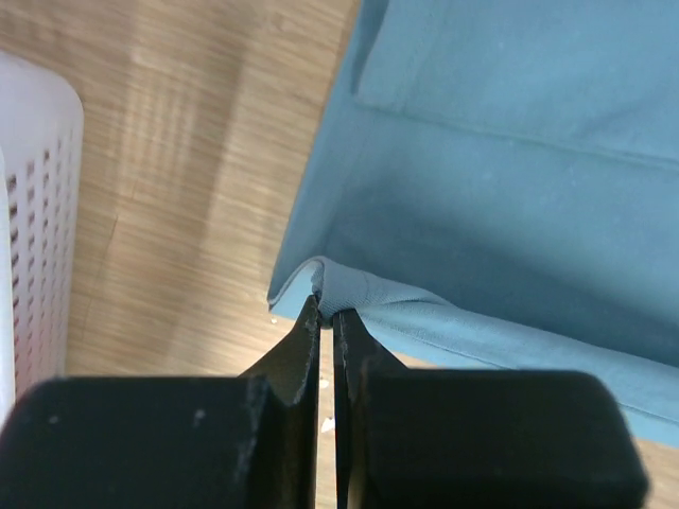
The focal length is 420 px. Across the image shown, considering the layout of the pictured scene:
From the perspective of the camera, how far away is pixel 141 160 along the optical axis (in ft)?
0.692

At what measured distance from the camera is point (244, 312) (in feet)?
0.833

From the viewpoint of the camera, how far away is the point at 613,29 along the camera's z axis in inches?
6.64

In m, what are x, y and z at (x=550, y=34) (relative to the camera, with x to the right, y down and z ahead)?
(0.087, -0.093, 0.171)

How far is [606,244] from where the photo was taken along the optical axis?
0.698ft

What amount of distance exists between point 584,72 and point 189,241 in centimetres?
20.9

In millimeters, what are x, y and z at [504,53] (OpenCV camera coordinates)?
(70, -87, 176)

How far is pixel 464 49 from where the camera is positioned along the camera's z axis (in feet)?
0.580

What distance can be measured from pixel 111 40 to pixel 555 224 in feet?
0.746

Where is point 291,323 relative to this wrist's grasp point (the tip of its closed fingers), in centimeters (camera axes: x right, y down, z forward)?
(-2.7, 2.3, 10.7)

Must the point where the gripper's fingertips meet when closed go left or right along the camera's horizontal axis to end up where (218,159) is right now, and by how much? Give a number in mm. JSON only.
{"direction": "left", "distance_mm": 58}

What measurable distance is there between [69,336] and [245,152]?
0.585 ft

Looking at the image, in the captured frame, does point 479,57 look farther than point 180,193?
No

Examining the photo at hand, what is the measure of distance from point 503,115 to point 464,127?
0.018m

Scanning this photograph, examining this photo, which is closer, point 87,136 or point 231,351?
point 87,136

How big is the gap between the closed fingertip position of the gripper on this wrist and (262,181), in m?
0.093

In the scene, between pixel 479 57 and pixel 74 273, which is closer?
pixel 479 57

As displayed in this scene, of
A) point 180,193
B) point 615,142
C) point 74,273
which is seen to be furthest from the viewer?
point 74,273

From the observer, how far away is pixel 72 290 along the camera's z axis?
25.2 centimetres

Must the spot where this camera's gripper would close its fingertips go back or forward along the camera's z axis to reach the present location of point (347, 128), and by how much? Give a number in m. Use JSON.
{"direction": "forward", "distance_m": 0.048}

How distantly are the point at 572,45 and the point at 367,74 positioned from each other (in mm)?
86

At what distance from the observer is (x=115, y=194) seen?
0.723ft

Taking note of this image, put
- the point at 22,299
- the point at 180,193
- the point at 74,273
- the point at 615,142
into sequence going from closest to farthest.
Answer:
the point at 22,299 < the point at 615,142 < the point at 180,193 < the point at 74,273

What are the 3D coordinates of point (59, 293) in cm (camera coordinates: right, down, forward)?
(-15.3, 2.0, 22.4)

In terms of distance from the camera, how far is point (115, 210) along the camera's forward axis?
22.5 cm

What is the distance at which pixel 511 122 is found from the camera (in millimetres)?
190

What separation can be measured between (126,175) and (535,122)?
0.203 meters
